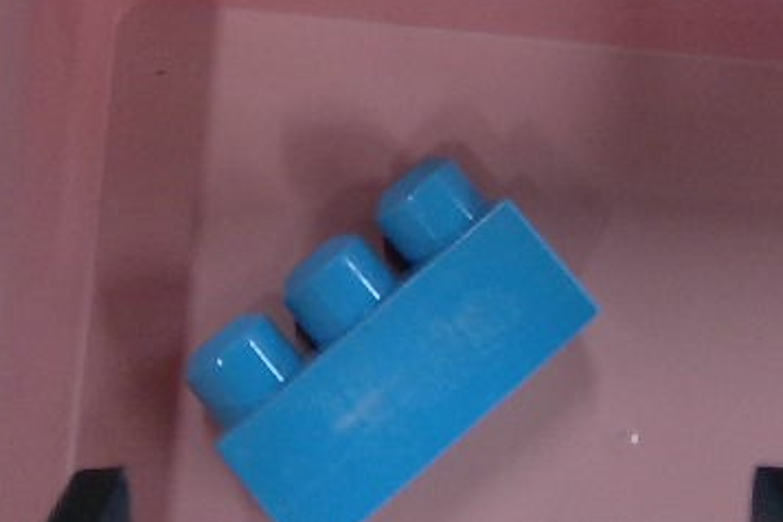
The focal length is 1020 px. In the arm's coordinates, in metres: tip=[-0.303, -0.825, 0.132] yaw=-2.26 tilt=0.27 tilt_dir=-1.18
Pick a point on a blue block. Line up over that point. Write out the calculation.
Blue block: pixel (389, 373)
Going straight down, the gripper lands at: (378, 395)
Gap right in the image ≈ 0.003 m
Gap up in the image ≈ 0.005 m
Image right, in the arm's axes = (cos(yaw), sin(yaw)) = (cos(-2.26), sin(-2.26)) = (-0.636, -0.772)
Image up, in the arm's axes = (-sin(yaw), cos(yaw)) = (0.772, -0.636)
Move = gap right × image right + gap up × image up = 0.003 × (-0.636, -0.772) + 0.005 × (0.772, -0.636) = (0.002, -0.005) m
New position = tip + move = (-0.303, -0.825) + (0.002, -0.005) = (-0.301, -0.830) m
Distance to move = √(0.002² + (-0.005)²) = 0.005 m
Lined up before moving (within 0.02 m)? 0.005 < 0.02, so yes
